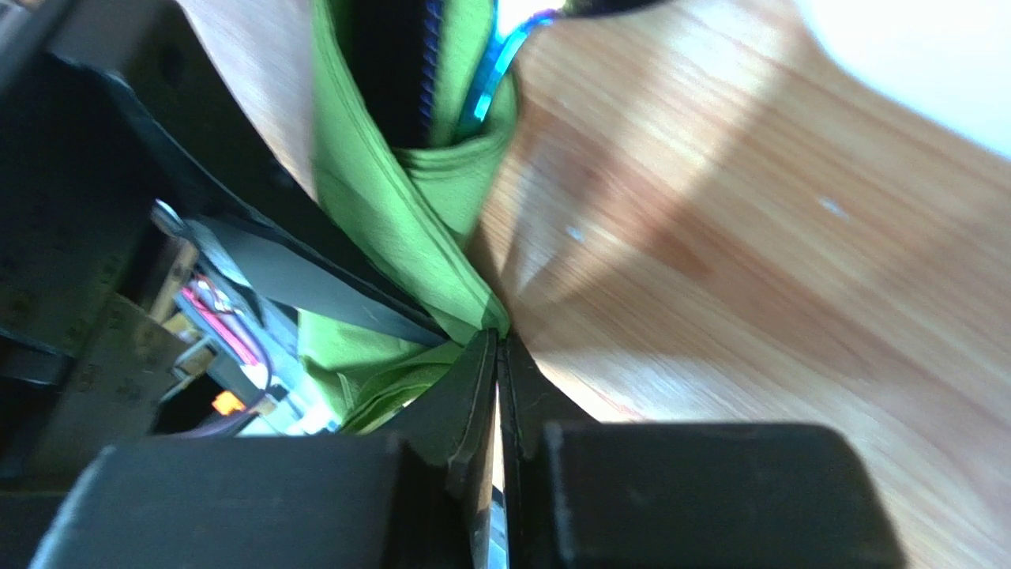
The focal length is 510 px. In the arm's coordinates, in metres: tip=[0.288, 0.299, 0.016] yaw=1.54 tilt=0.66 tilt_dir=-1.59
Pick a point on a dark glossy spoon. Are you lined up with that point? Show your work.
Dark glossy spoon: pixel (510, 28)
Going straight down, the gripper lands at: (503, 334)
Offset right in the picture ~ 0.005 m
Offset up in the picture ~ 0.092 m
Picture right, in the arm's axes = (cos(yaw), sin(yaw)) = (cos(1.54), sin(1.54)) = (0.031, 1.000)
Picture up, in the arm's axes = (-sin(yaw), cos(yaw)) = (-1.000, 0.031)
Move = offset right * picture right + offset up * picture up = 0.005 * (0.031, 1.000) + 0.092 * (-1.000, 0.031) = (-0.092, 0.008) m
Target = tip + move = (0.288, 0.299) + (-0.092, 0.008) = (0.196, 0.307) m
Length of the move = sqrt((-0.092)**2 + 0.008**2) = 0.092 m
Lined up (within 0.02 m)? 0.092 >= 0.02, so no
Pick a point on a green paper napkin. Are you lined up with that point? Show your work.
Green paper napkin: pixel (401, 196)
Going straight down, the gripper lands at: (503, 334)
Offset right in the picture ~ -0.017 m
Offset up in the picture ~ 0.055 m
Picture right, in the arm's axes = (cos(yaw), sin(yaw)) = (cos(1.54), sin(1.54)) = (0.031, 1.000)
Picture up, in the arm's axes = (-sin(yaw), cos(yaw)) = (-1.000, 0.031)
Move = offset right * picture right + offset up * picture up = -0.017 * (0.031, 1.000) + 0.055 * (-1.000, 0.031) = (-0.056, -0.015) m
Target = tip + move = (0.288, 0.299) + (-0.056, -0.015) = (0.232, 0.284) m
Length of the move = sqrt((-0.056)**2 + (-0.015)**2) = 0.058 m
Lined up (within 0.02 m)? 0.058 >= 0.02, so no
